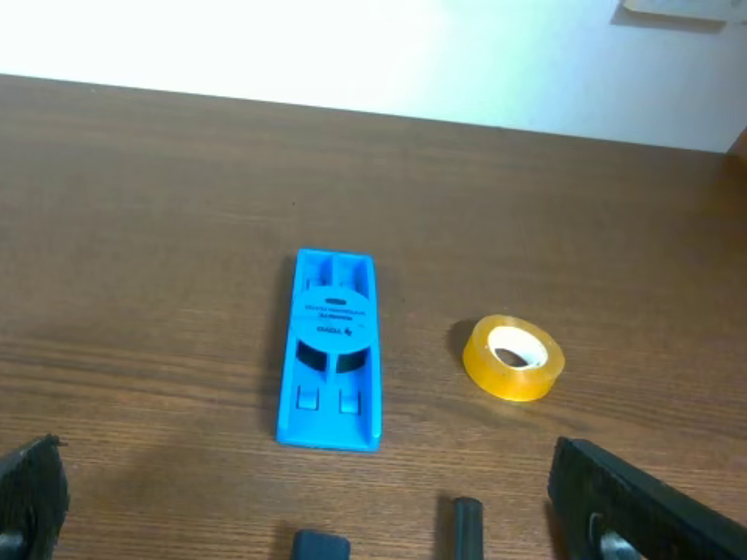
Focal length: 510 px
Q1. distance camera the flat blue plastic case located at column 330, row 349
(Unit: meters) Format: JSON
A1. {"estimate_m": 0.277}

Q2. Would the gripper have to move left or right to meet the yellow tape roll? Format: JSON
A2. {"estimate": "right"}

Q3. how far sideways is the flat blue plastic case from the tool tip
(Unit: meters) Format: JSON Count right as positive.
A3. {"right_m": 0.009}

